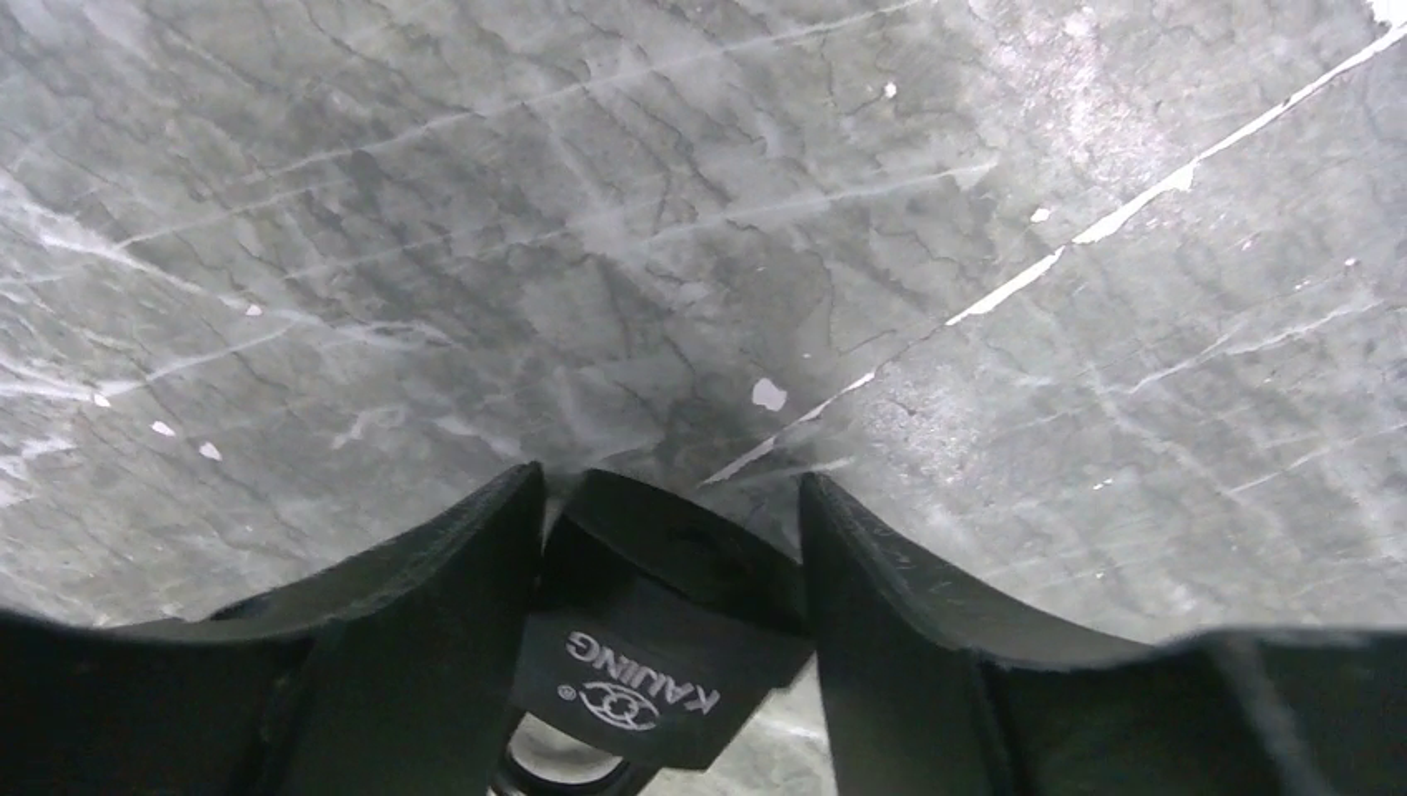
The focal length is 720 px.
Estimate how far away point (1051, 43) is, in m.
0.122
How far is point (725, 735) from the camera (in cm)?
14.0
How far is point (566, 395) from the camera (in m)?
0.147
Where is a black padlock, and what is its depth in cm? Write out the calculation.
Location: (666, 637)
Endpoints: (602, 749), (717, 518)
Span in the image = √((717 − 602)² + (749 − 518)²) = 258 px
Real span ≈ 5.0 cm
Distance from the camera = focal length × real span ÷ span in the image = 720 × 5.0 ÷ 258 = 14.0 cm
